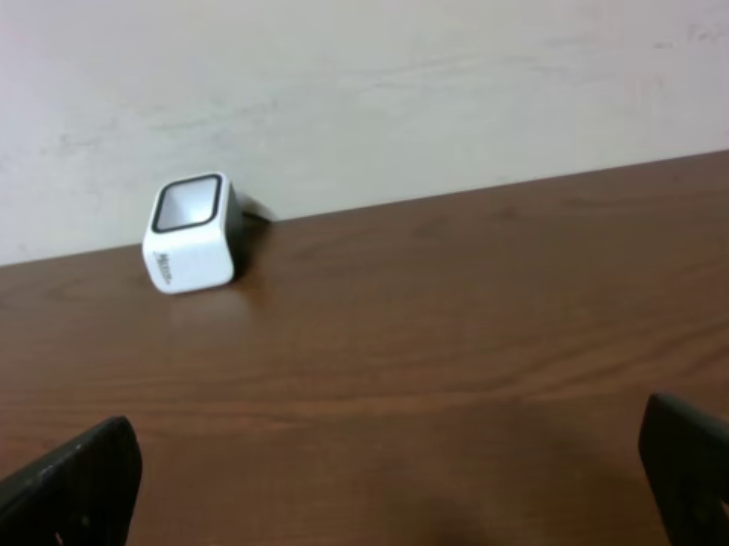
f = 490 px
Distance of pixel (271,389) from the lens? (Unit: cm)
The camera is 36.6 cm from pixel (271,389).
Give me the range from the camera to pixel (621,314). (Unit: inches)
I'd say 14.1 in.
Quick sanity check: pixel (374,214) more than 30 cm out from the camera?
yes
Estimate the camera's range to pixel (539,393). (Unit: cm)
The depth is 31.2 cm.
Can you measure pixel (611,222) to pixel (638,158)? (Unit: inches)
Straight line: 5.7 in.
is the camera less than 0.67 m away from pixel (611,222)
yes
